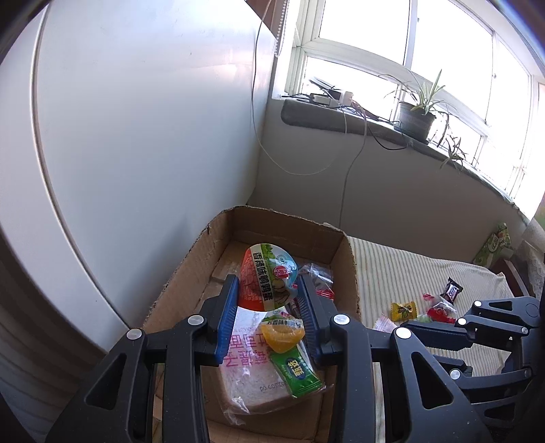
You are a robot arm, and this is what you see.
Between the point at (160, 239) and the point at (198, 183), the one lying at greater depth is the point at (198, 183).
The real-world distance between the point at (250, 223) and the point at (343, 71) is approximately 130.4 cm.
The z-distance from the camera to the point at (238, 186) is 50.2 cm.
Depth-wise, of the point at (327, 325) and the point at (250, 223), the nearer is the point at (327, 325).
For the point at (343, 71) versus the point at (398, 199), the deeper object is the point at (343, 71).
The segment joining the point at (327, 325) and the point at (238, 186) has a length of 45.9 cm.
